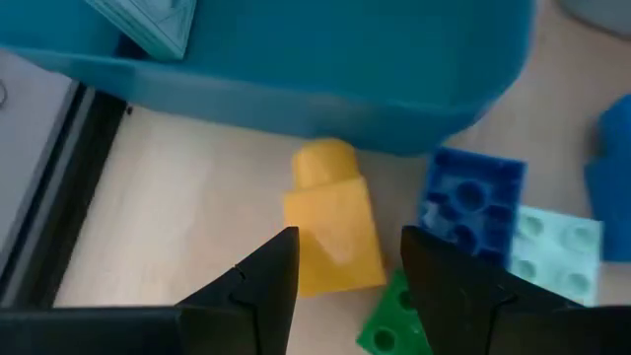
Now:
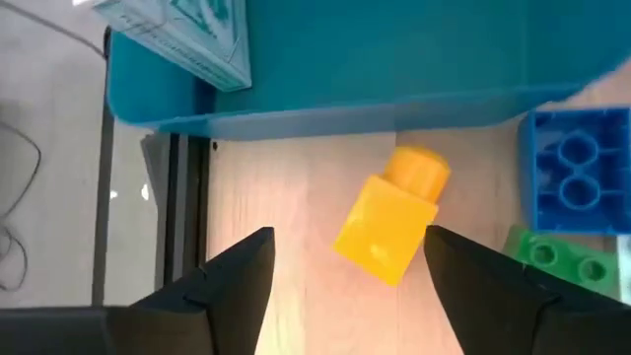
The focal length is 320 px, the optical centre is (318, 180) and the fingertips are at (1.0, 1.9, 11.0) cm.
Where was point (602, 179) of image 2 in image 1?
[486, 233]
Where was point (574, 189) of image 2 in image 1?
[459, 237]
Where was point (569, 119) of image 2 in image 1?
[469, 164]
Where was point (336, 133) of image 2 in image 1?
[253, 126]
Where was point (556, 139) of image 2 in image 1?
[455, 182]
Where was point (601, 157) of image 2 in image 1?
[490, 209]
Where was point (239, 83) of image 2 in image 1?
[168, 51]
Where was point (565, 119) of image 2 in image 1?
[466, 163]
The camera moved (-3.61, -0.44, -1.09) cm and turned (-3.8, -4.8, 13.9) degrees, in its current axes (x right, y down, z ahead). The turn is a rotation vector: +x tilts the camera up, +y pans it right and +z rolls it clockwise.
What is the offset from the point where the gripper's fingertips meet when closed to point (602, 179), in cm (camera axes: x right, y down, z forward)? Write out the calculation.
Same point in image 1: (486, 233)
Lens distortion: small
With the camera's turn undone = (486, 233) rotated by (3.8, 4.8, -13.9) degrees = (526, 167)
Disparity in x = 526 - 602 = -76 px
Pixels from centre = 526 - 318 = 208 px
Depth = (focal length · move right - pixels from centre · move ahead) / disparity = (320 · (-3.61) - 208 · (-1.09)) / (-76) = (-1155.2 - (-226.72)) / (-76) = -928.48 / (-76) = 12.2 cm
Right of the camera ≈ 11.0 cm
Down from the camera ≈ 0.0 cm
From the fingertips = (right, down, depth) - fingertips = (11.0, 0.0, 12.2) - (1.0, 1.9, 11.0) = (10.0, -1.9, 1.2) cm
Would the fingertips close on that exact spot? no
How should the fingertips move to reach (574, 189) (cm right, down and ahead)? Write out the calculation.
Same point in image 1: (459, 237)
Lens distortion: small
With the camera's turn undone = (459, 237) rotated by (3.8, 4.8, -13.9) degrees = (499, 177)
Disparity in x = 499 - 574 = -75 px
Pixels from centre = 499 - 318 = 181 px
Depth = (focal length · move right - pixels from centre · move ahead) / disparity = (320 · (-3.61) - 181 · (-1.09)) / (-75) = (-1155.2 - (-197.29)) / (-75) = -957.91 / (-75) = 12.8 cm
Right of the camera ≈ 10.4 cm
Down from the camera ≈ 0.4 cm
From the fingertips = (right, down, depth) - fingertips = (10.4, 0.4, 12.8) - (1.0, 1.9, 11.0) = (9.4, -1.5, 1.8) cm
Would the fingertips close on that exact spot? no
